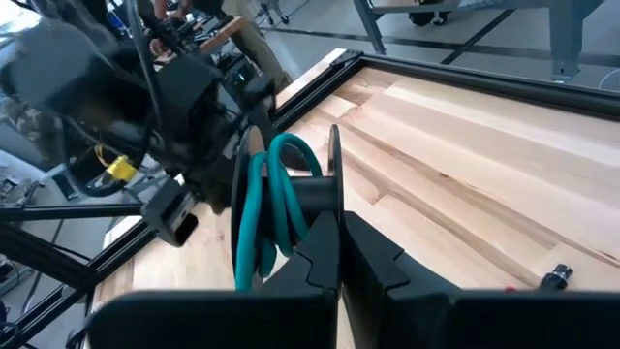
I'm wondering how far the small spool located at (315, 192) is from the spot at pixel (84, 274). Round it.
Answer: around 27 inches
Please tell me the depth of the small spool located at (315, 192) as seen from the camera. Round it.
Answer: around 5 inches
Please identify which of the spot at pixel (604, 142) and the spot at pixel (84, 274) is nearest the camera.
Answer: the spot at pixel (604, 142)
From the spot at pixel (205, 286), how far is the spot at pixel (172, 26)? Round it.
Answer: around 70 inches
